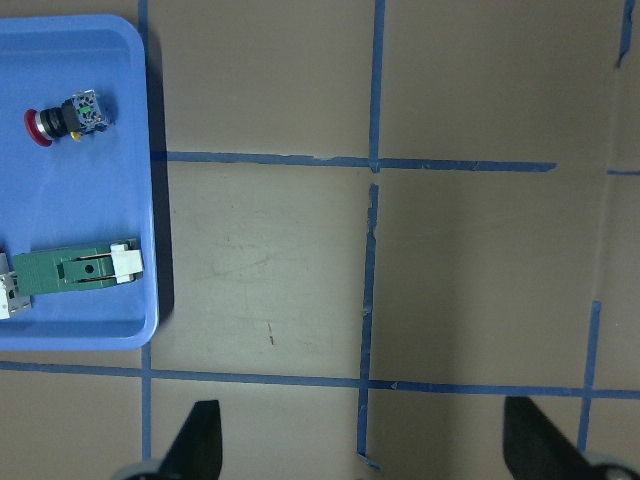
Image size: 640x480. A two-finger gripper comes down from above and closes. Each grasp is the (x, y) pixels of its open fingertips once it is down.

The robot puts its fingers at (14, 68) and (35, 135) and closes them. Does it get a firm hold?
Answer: No

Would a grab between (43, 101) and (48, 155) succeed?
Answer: Yes

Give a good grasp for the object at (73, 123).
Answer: [[63, 95], [81, 150]]

